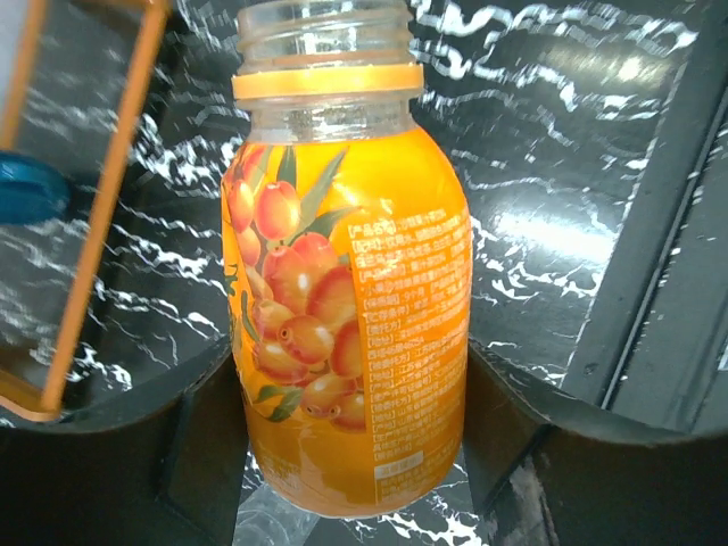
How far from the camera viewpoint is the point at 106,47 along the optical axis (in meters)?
0.513

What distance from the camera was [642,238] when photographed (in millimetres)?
372

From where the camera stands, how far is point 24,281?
550 millimetres

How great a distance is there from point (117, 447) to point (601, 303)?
39.8 cm

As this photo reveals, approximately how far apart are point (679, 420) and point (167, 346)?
50.0 cm

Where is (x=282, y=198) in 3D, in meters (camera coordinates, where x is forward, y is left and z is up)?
(0.084, 0.016, 0.015)

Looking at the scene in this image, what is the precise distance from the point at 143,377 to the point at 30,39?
43.3cm

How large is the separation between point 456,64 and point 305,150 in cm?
37.9

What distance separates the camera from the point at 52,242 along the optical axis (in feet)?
1.763

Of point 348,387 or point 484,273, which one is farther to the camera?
point 484,273

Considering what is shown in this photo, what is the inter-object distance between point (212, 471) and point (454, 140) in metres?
0.374

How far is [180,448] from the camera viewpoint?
8.2cm

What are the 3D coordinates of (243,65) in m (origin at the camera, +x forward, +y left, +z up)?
(0.089, 0.025, 0.043)

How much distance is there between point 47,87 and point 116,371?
358 mm

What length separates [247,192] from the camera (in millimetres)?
89

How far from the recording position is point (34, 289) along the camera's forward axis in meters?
0.546

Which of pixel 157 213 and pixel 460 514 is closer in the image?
pixel 460 514

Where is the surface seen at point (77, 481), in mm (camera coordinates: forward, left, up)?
(56, 37, -26)

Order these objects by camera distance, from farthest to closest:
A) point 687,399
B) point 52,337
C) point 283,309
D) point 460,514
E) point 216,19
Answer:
point 52,337 → point 216,19 → point 460,514 → point 687,399 → point 283,309

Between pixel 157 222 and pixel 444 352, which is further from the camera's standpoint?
pixel 157 222

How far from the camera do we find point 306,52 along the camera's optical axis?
82mm

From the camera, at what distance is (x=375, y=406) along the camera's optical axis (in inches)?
3.83

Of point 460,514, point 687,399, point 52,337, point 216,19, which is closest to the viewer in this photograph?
point 687,399
